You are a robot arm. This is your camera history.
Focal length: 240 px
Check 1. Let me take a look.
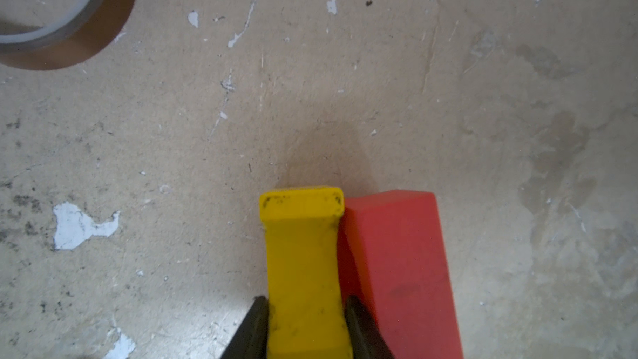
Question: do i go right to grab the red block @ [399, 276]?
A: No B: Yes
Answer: B

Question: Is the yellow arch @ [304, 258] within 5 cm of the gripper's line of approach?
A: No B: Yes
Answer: B

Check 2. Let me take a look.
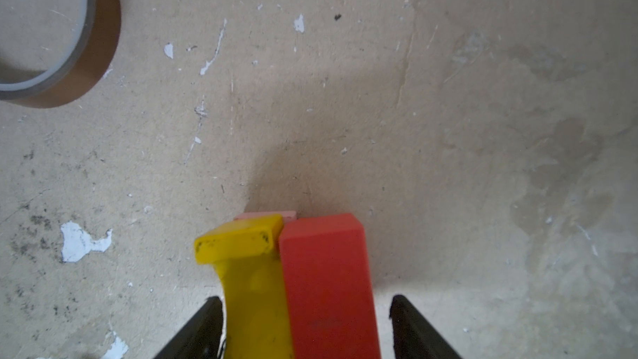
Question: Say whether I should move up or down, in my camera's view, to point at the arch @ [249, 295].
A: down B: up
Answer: B

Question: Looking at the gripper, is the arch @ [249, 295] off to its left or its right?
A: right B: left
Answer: B

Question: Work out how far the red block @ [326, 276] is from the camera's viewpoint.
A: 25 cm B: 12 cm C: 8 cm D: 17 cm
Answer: C

